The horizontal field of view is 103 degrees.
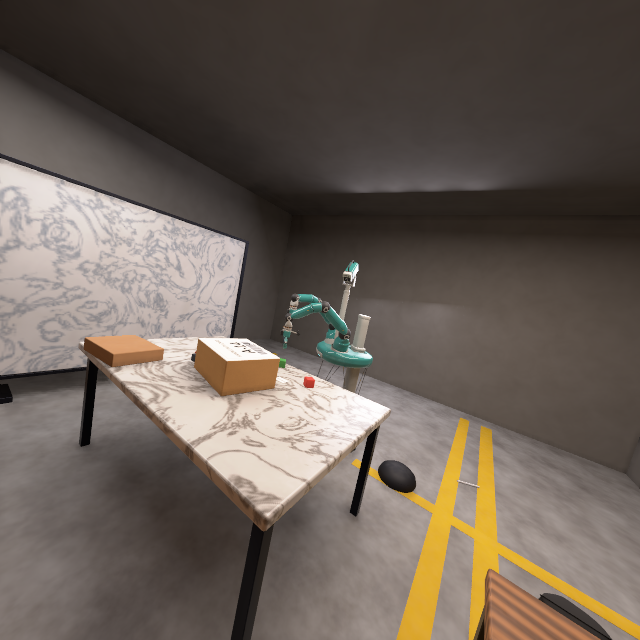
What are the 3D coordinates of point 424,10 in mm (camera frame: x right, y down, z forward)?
(575, -1702, 1381)

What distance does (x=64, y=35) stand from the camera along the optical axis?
2048mm

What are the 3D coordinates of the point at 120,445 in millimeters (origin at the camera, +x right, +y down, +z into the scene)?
(-1453, 914, 1829)

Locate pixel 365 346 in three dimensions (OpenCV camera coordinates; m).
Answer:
(0.873, 0.508, 4.816)

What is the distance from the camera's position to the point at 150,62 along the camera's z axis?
2147mm

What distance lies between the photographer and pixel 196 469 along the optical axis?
5.749 feet

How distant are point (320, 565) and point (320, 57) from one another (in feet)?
10.405

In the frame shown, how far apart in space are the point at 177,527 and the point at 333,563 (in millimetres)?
851

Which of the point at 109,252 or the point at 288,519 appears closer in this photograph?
the point at 288,519

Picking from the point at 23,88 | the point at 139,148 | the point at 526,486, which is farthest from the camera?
the point at 139,148

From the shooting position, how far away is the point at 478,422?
142.45 inches

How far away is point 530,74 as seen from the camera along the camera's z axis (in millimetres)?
1605

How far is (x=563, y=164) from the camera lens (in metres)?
2.360

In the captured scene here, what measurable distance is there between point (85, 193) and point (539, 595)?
420.8 centimetres

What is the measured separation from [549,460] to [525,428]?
1.983 feet

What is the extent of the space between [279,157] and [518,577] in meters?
4.416

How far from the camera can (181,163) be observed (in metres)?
3.780

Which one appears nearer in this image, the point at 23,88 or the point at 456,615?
the point at 456,615

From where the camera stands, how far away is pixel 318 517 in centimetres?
157.3

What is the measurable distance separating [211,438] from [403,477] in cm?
165.9

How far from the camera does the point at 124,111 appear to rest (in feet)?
9.767

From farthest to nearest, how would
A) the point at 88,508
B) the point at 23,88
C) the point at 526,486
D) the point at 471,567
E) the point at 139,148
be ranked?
the point at 139,148, the point at 23,88, the point at 526,486, the point at 471,567, the point at 88,508

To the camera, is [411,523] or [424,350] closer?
[411,523]
